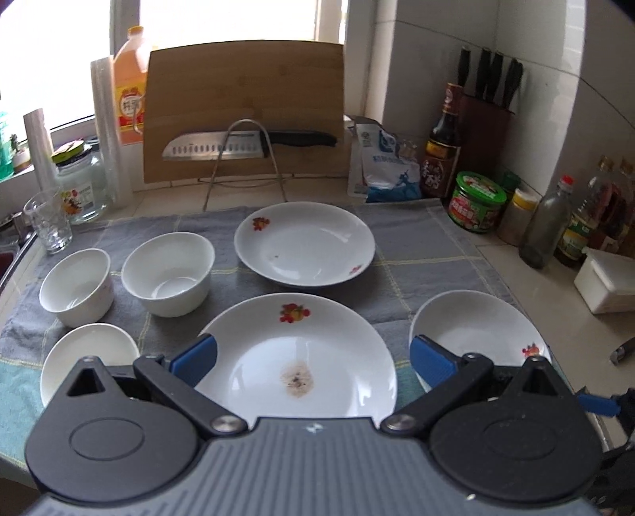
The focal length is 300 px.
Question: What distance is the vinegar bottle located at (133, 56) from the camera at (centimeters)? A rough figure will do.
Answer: 38 cm

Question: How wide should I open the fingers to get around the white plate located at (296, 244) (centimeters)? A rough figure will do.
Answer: 18 cm

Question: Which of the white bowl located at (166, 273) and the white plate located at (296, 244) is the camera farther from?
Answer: the white plate

